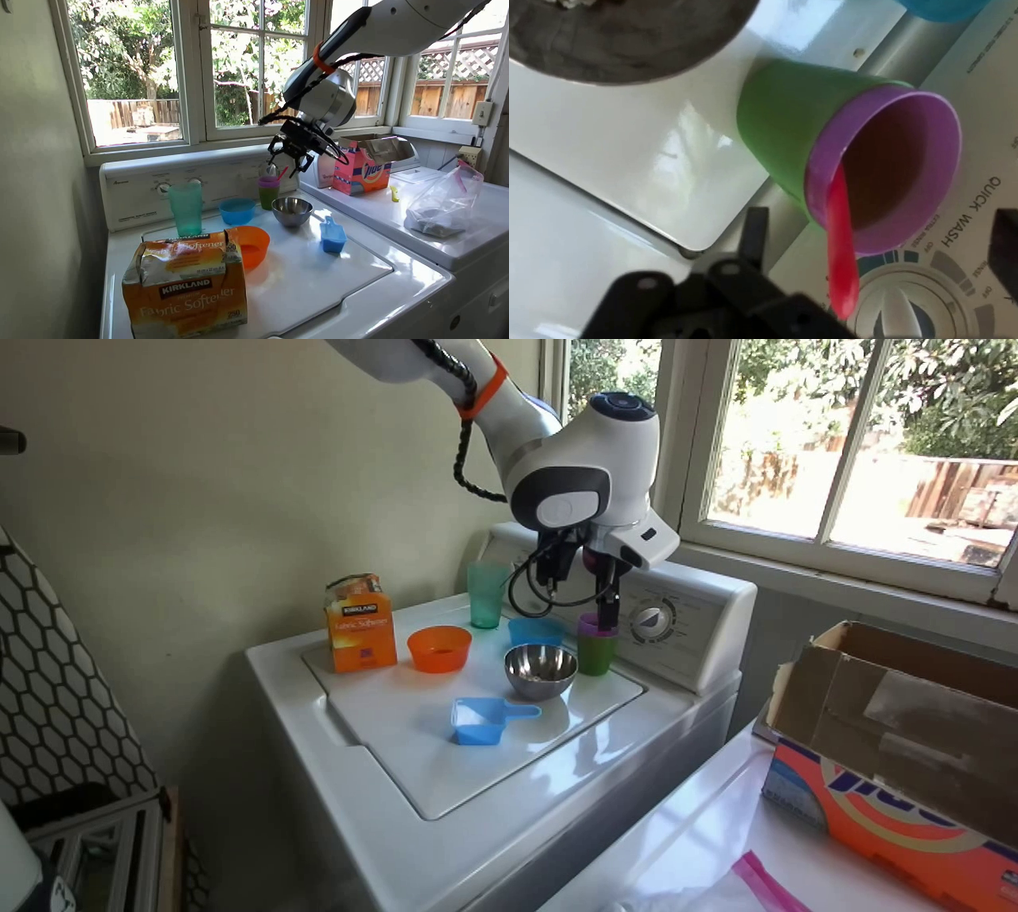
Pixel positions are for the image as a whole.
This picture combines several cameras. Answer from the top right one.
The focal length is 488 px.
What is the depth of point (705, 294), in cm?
11.7
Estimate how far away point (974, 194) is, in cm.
27.2
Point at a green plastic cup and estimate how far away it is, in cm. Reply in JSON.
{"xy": [788, 111], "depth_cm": 22.3}
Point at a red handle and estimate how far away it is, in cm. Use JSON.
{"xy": [844, 257], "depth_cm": 15.1}
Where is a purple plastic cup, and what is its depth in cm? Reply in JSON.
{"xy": [937, 151], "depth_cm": 23.3}
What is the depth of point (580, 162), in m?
0.242
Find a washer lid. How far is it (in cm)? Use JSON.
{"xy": [604, 157], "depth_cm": 24.8}
